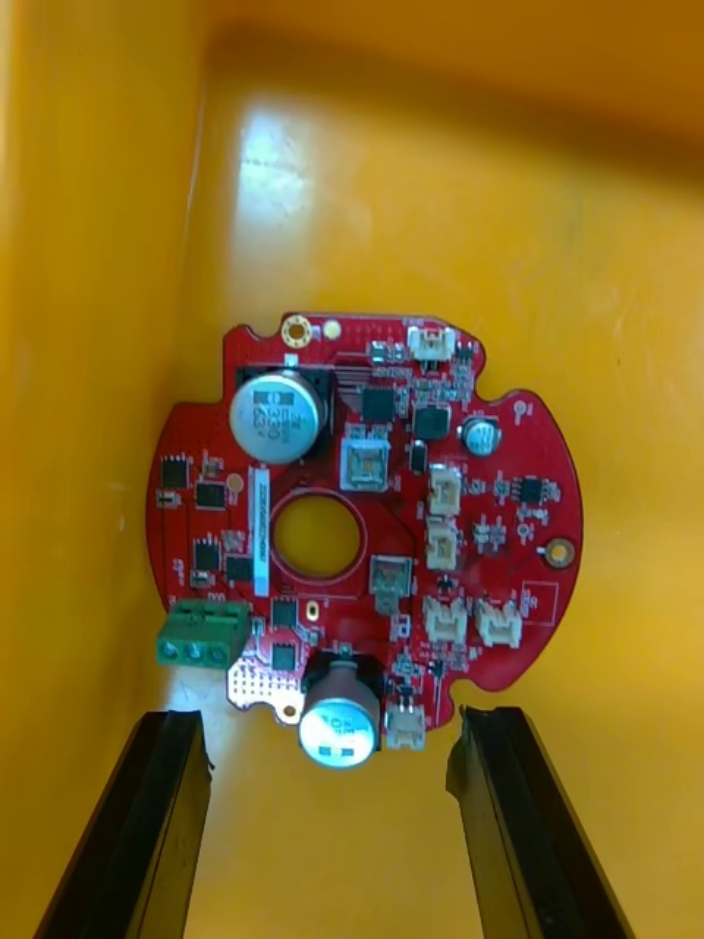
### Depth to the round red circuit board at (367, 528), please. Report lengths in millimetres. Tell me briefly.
The round red circuit board at (367, 528) sits about 120 mm away.

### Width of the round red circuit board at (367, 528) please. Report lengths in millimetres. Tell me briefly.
The round red circuit board at (367, 528): about 90 mm.

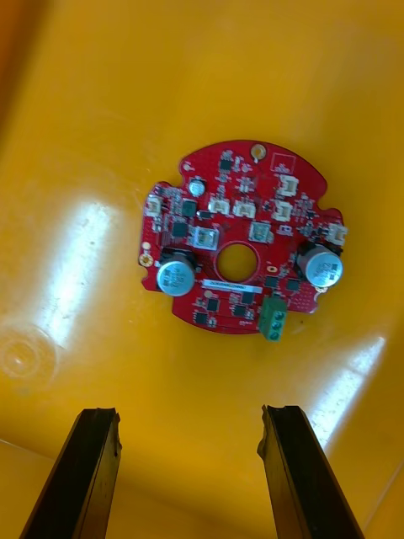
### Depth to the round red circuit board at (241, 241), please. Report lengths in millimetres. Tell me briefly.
The round red circuit board at (241, 241) sits about 150 mm away.

